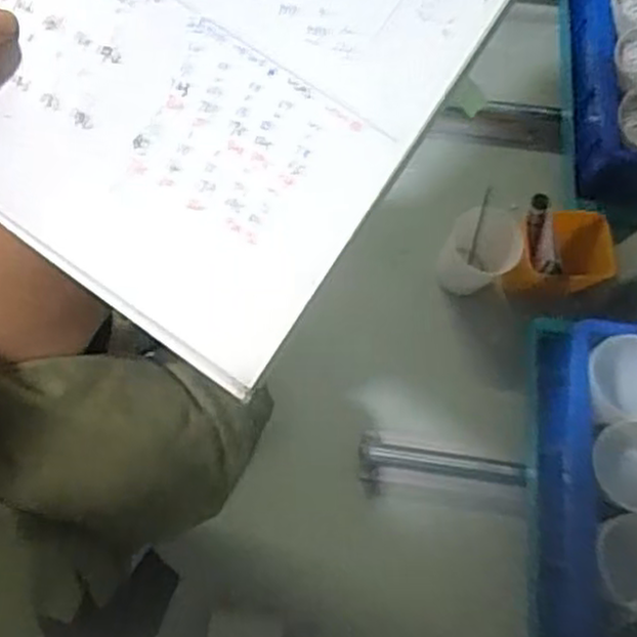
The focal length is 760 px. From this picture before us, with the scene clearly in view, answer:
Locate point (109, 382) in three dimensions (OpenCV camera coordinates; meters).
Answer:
(-0.120, 0.034, 0.432)

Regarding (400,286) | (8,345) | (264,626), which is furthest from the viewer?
(400,286)

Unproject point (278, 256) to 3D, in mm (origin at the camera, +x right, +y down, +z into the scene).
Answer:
(-18, -27, 315)

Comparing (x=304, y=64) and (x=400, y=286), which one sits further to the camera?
(x=400, y=286)

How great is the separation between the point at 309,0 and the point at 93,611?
1.113 ft

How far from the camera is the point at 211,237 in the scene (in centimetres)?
31.5

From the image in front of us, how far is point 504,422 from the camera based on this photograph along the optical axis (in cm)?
74.6

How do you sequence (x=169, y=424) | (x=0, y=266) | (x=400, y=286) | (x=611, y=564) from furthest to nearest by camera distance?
1. (x=400, y=286)
2. (x=611, y=564)
3. (x=169, y=424)
4. (x=0, y=266)

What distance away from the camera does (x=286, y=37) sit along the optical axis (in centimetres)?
29.7

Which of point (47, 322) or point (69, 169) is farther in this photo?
point (47, 322)

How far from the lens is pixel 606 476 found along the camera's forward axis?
0.60m

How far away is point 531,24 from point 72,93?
69.8 centimetres

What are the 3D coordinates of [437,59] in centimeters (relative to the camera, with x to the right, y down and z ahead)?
(4.7, -10.4, 29.5)

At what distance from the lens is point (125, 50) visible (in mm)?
299

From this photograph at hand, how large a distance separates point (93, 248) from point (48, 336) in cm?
8.6

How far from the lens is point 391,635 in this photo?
70.5cm

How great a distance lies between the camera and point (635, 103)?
2.180 ft

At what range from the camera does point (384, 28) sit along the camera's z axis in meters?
0.30

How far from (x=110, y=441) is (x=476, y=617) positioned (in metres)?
0.42

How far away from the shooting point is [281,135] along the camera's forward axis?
0.31m

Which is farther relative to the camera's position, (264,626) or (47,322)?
(264,626)

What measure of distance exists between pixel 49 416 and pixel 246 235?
6.02 inches

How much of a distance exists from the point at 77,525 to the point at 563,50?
693mm
